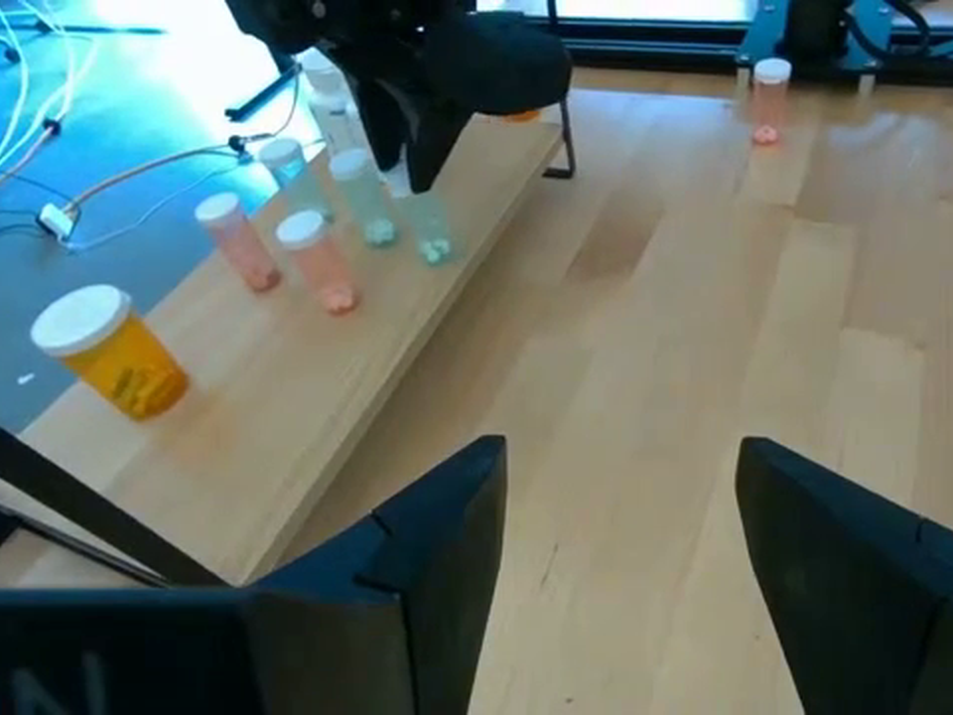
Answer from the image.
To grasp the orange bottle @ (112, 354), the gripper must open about 4.3 centimeters.
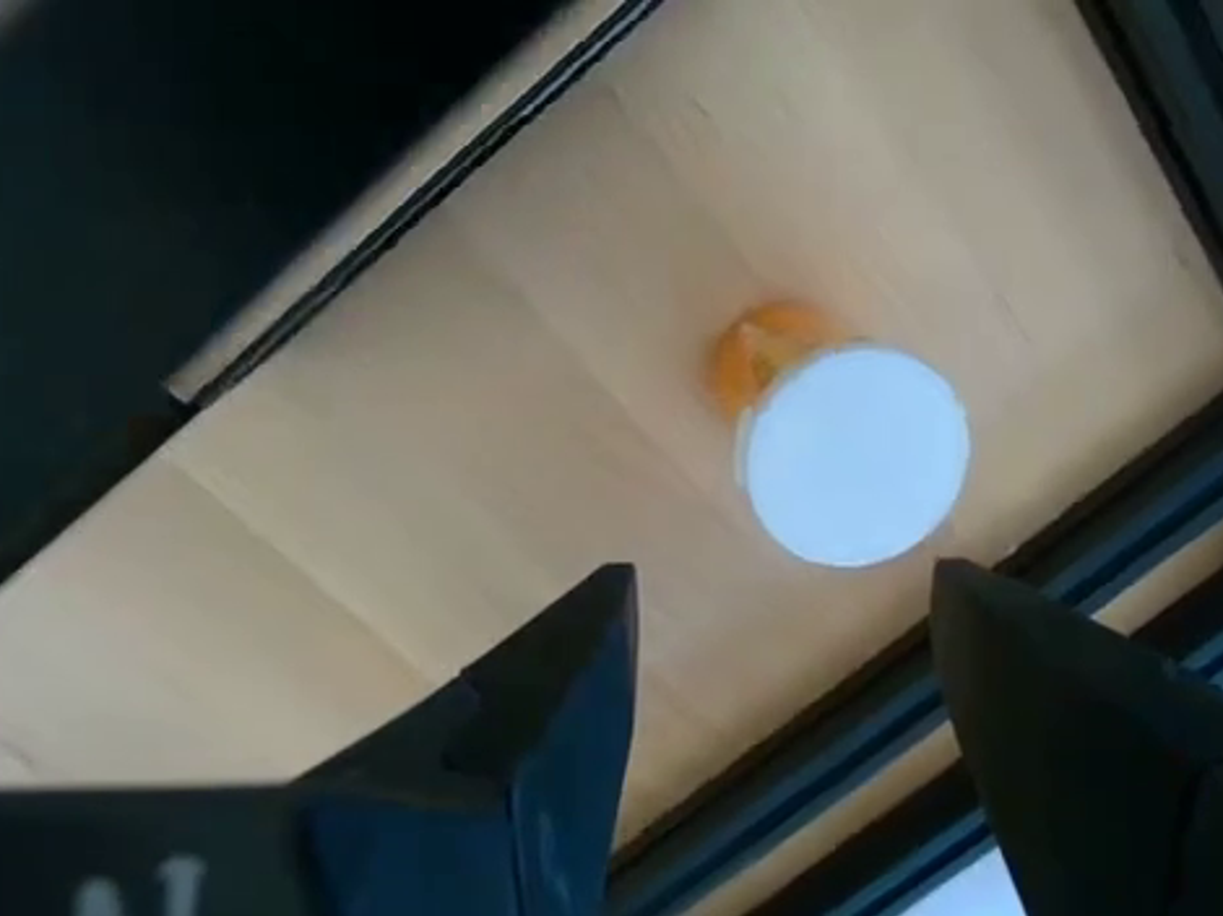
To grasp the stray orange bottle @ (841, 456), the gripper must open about 4.1 centimeters.
